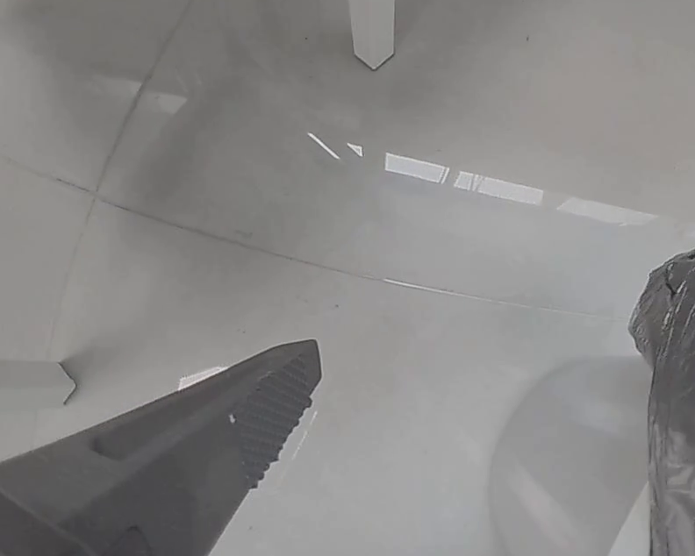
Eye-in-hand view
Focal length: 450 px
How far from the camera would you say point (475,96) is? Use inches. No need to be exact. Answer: 14 inches, roughly.
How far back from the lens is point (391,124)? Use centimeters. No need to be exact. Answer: About 36 centimeters from the camera.
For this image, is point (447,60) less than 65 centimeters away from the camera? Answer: yep
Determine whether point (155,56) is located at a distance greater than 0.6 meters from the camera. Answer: nope
